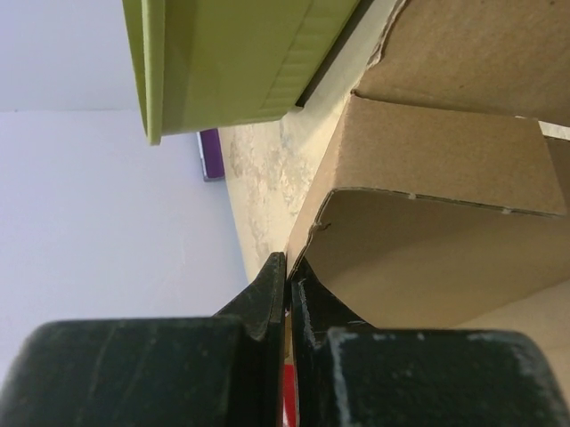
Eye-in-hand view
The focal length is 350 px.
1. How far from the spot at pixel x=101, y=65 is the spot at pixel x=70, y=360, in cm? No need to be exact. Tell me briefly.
Roughly 74 centimetres in a straight line.
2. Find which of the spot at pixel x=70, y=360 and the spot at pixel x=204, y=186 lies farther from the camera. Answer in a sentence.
That's the spot at pixel x=204, y=186.
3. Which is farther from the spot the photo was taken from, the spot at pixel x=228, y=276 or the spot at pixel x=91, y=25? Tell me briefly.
The spot at pixel x=228, y=276, by depth.
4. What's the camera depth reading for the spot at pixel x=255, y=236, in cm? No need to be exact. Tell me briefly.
Somewhere near 64 centimetres.
